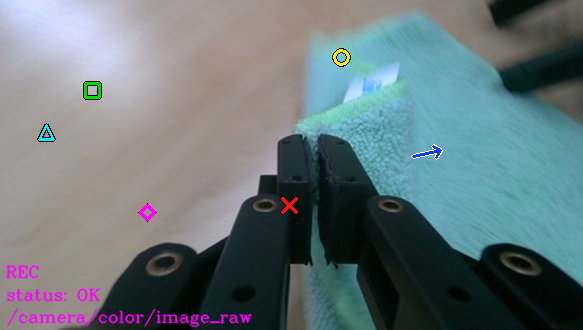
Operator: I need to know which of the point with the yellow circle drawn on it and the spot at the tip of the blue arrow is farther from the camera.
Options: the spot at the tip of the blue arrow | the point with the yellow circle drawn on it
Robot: the point with the yellow circle drawn on it
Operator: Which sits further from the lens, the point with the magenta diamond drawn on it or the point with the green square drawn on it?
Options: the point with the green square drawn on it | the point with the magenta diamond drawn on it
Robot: the point with the green square drawn on it
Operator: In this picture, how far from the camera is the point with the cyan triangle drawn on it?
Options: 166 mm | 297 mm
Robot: 166 mm
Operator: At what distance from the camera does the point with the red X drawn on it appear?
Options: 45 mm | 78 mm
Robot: 78 mm
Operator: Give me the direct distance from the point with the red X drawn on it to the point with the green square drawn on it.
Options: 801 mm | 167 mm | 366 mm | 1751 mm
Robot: 167 mm
